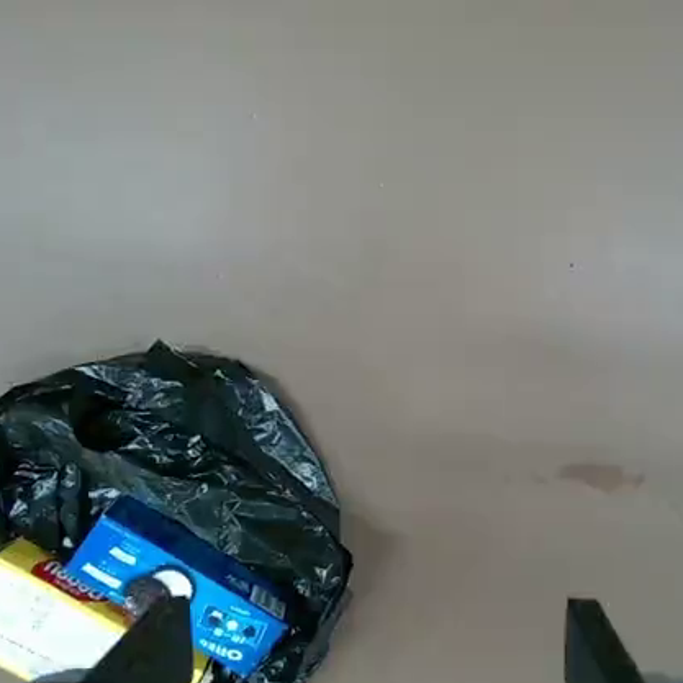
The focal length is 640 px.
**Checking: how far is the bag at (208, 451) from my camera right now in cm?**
46cm.

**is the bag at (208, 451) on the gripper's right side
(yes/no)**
No.

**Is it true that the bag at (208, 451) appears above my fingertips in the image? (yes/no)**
Yes.

